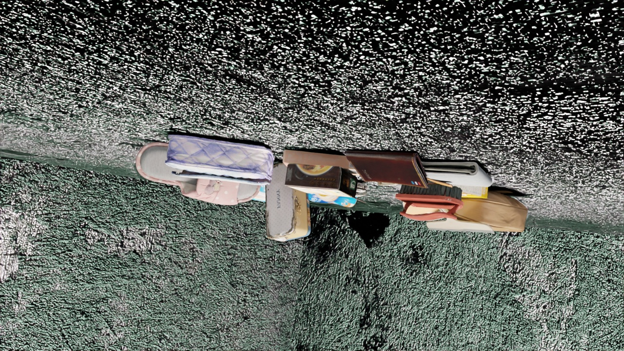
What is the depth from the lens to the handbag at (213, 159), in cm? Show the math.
Edge pixels: (166, 154), (273, 168)
Physical size parallel to the image plane ≈ 20.3 cm
Size in the image = sqrt((273 - 166)^2 + (168 - 154)^2) = 108 px
Focal length ≈ 450 px
Distance = focal length * physical size / size in the image = 450 * 20.3 / 108 = 84.6 cm
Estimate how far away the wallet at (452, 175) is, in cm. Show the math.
Edge pixels: (425, 172), (489, 174)
Physical size parallel to the image plane ≈ 11.2 cm
Size in the image = sqrt((489 - 425)^2 + (174 - 172)^2) = 64 px
Distance = focal length * physical size / size in the image = 450 * 11.2 / 64 = 78.8 cm
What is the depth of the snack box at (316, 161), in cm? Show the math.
Edge pixels: (282, 157), (354, 168)
Physical size parallel to the image plane ≈ 14.0 cm
Size in the image = sqrt((354 - 282)^2 + (168 - 157)^2) = 73 px
Distance = focal length * physical size / size in the image = 450 * 14.0 / 73 = 86.3 cm
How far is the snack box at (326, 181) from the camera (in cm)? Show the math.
Edge pixels: (285, 176), (357, 183)
Physical size parallel to the image plane ≈ 13.4 cm
Size in the image = sqrt((357 - 285)^2 + (183 - 176)^2) = 72 px
Distance = focal length * physical size / size in the image = 450 * 13.4 / 72 = 83.8 cm
